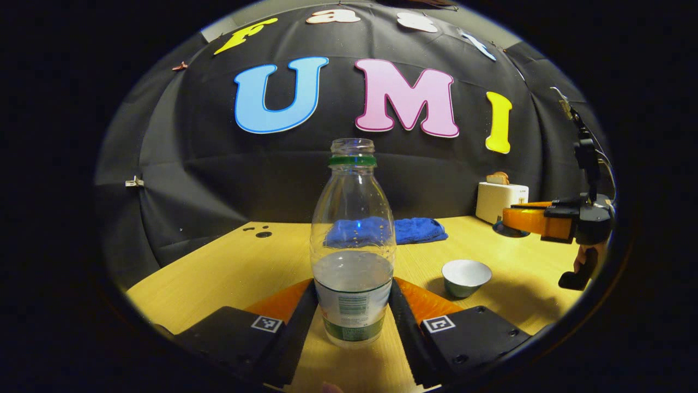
Find the distance between the surface at (311, 211) and the camera. Give it in inches.
=> The z-distance from the camera to the surface at (311, 211) is 22.5 inches.
Judging from the image, how far is the surface at (478, 204) from the wooden table at (229, 273) in inches?
=> Measured in 3D, the distance from the surface at (478, 204) to the wooden table at (229, 273) is 32.8 inches.
the surface at (412, 292) or the surface at (360, 112) nearer to camera
=> Measured from the camera, the closer of the surface at (412, 292) and the surface at (360, 112) is the surface at (412, 292).
How far from the camera would you say the wooden table at (229, 273) is in inches?
=> The z-distance from the camera to the wooden table at (229, 273) is 10.3 inches.
Checking: how far is the surface at (360, 112) from the surface at (445, 226) in inches?
=> The actual distance between the surface at (360, 112) and the surface at (445, 226) is close to 18.9 inches.
What's the length of the vector from the surface at (311, 211) to the surface at (451, 296) in inches?
=> The straight-line distance between the surface at (311, 211) and the surface at (451, 296) is 19.2 inches.
Can you tell me whether the surface at (478, 204) or the surface at (451, 296) is closer to the camera?
=> Of the two, the surface at (478, 204) and the surface at (451, 296), the one nearest the camera is the surface at (451, 296).
